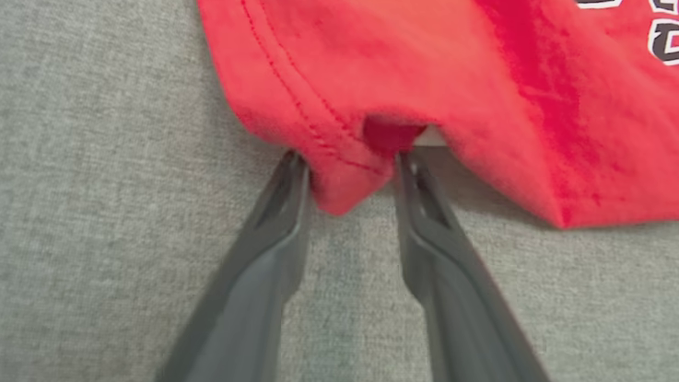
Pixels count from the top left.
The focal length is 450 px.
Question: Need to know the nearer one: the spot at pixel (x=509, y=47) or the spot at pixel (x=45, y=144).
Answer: the spot at pixel (x=45, y=144)

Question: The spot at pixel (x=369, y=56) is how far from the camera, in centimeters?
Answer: 11.4 cm

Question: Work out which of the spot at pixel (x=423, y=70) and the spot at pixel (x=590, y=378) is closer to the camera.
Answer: the spot at pixel (x=423, y=70)

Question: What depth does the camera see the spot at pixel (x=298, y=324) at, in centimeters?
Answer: 10.9 cm

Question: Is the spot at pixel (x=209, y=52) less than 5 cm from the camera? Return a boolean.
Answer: false

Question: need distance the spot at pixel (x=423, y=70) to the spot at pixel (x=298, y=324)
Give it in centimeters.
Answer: 7.0 cm

